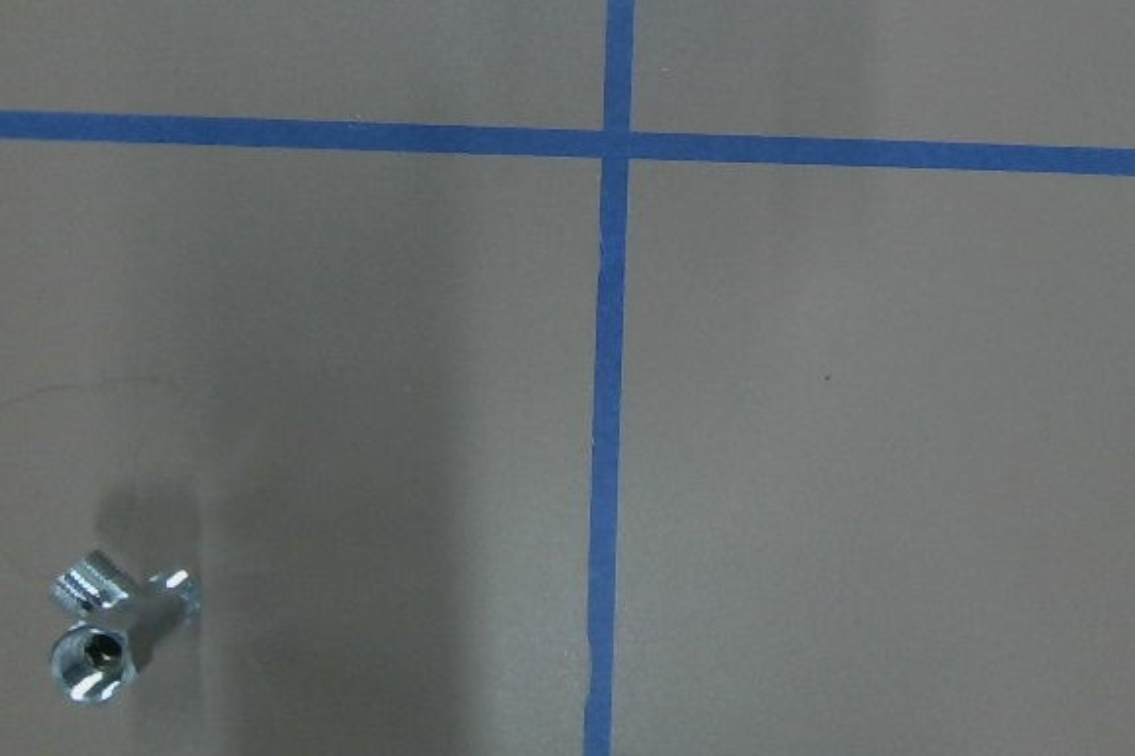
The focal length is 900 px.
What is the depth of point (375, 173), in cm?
32.7
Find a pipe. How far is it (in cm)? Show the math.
Position in the image: (110, 623)
Endpoints: (64, 572), (150, 658)
Size in the image = sqrt((150 - 64)**2 + (658 - 572)**2) = 122 px
Actual size ~ 4.0 cm
Distance from the camera = focal length * actual size / size in the image = 900 * 4.0 / 122 = 29.5 cm
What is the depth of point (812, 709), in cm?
33.8
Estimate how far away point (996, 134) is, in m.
0.337
